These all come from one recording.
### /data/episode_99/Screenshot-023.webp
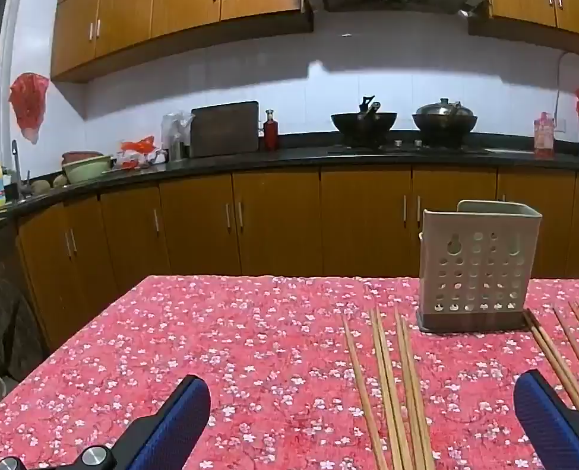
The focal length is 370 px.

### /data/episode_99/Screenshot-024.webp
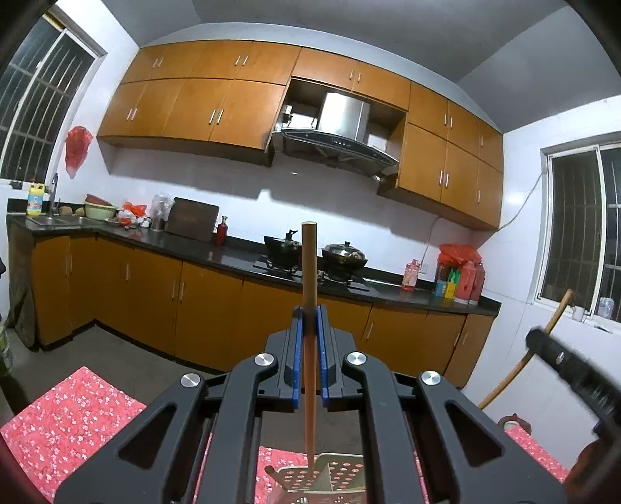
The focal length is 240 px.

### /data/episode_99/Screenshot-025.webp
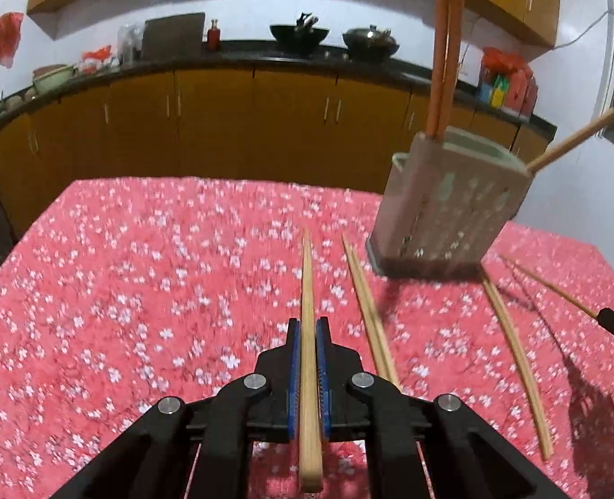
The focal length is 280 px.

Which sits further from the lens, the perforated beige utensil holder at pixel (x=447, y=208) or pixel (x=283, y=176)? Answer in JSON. {"result": "pixel (x=283, y=176)"}
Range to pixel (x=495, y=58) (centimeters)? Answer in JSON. {"result_cm": 130}
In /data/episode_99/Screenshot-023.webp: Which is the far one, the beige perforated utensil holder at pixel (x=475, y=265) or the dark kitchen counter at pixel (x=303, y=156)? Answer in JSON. {"result": "dark kitchen counter"}
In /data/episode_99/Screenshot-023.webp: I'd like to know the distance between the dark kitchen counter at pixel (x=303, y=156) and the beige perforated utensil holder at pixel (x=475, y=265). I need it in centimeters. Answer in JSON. {"result_cm": 129}
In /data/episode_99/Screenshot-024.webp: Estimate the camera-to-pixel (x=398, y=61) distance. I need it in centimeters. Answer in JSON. {"result_cm": 150}
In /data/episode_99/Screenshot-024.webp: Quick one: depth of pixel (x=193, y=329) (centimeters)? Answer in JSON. {"result_cm": 129}
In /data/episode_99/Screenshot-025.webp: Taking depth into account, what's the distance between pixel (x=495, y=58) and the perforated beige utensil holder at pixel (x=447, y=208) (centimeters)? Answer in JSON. {"result_cm": 212}
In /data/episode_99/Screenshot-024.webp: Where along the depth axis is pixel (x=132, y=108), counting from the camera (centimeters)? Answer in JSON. {"result_cm": 129}
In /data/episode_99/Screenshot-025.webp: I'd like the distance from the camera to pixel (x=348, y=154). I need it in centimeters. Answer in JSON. {"result_cm": 138}
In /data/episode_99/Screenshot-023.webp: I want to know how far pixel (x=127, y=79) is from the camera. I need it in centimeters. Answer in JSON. {"result_cm": 216}
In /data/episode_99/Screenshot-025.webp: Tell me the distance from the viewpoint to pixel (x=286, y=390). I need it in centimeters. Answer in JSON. {"result_cm": 7}
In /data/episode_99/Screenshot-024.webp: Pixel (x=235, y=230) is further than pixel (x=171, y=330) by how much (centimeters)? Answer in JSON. {"result_cm": 55}
